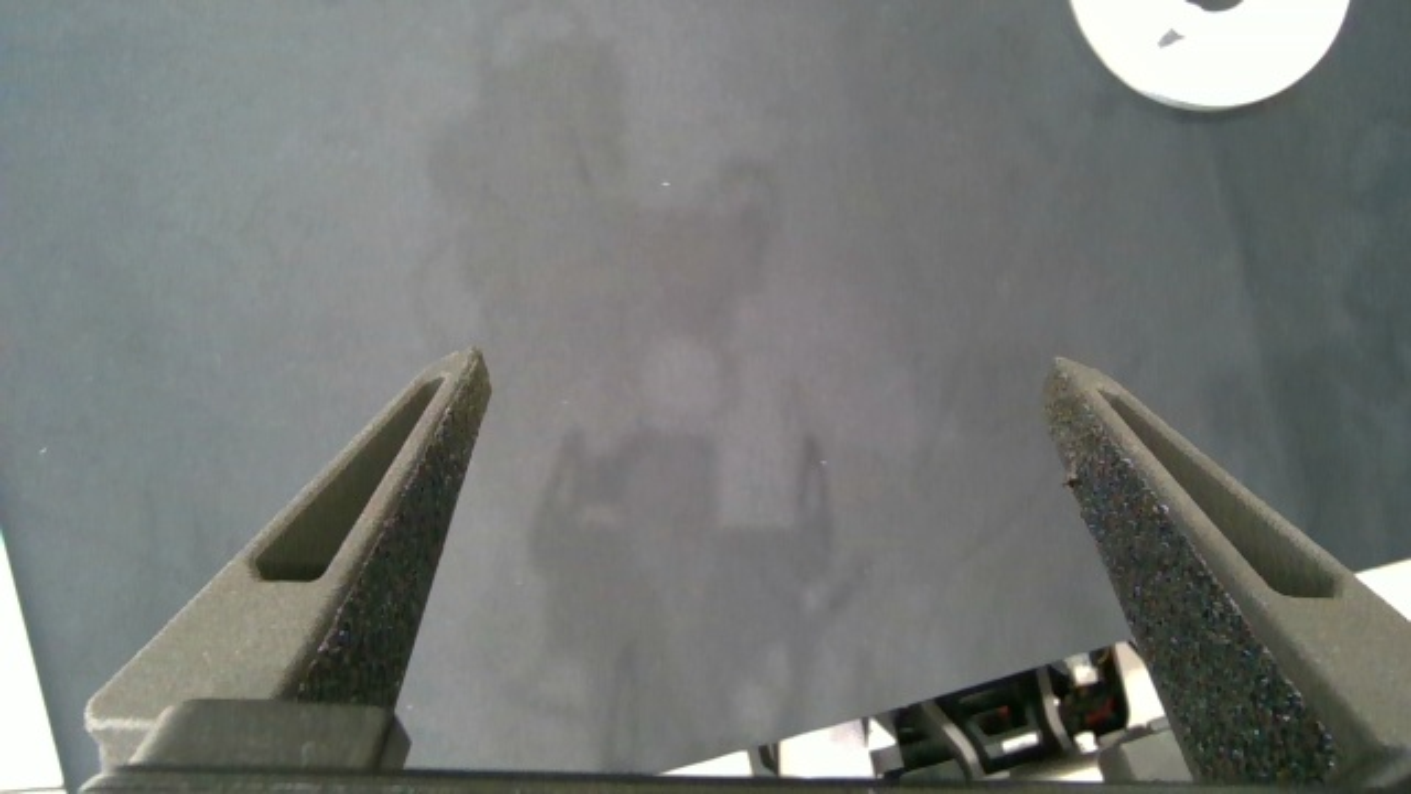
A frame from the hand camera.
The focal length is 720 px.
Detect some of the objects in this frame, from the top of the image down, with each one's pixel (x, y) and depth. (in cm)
1. white round disc: [1182, 54]; 34.1 cm
2. black mechanical device: [1253, 658]; 7.4 cm

